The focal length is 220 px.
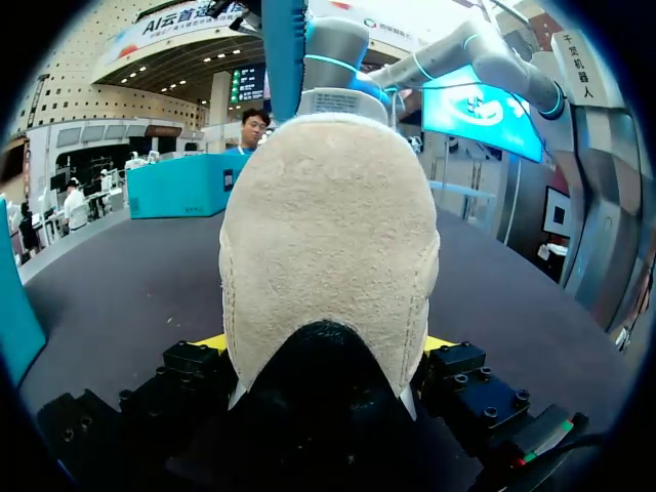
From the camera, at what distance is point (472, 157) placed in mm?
2866

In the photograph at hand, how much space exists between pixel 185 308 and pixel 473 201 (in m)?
3.35

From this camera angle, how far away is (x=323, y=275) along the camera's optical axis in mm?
59

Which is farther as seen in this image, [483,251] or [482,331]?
[483,251]

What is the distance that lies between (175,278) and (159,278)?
0.02 m

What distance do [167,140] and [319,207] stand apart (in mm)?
7797

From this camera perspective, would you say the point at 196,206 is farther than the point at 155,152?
No

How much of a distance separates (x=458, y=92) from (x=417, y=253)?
170.6cm

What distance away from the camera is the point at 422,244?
6.3cm

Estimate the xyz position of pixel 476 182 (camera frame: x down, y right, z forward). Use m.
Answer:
(-1.146, 2.523, 2.876)

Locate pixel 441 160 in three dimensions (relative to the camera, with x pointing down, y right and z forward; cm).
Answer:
(-198.1, 251.7, 395.6)

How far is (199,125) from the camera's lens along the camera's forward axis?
18.848 ft

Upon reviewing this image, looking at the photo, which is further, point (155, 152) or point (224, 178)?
point (155, 152)

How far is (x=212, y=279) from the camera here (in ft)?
0.66

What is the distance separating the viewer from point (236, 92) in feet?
16.83

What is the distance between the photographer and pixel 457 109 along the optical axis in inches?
41.57

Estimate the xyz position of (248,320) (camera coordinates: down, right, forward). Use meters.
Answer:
(0.021, -0.023, 0.061)

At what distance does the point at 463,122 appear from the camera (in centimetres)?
108.1

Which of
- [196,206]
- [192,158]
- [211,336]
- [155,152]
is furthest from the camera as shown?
[155,152]

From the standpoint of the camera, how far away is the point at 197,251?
259 millimetres

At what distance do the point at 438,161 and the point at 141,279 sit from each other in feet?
16.97

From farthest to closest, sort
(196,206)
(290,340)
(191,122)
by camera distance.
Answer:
(191,122) > (196,206) > (290,340)

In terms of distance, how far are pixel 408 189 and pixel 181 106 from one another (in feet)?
28.55
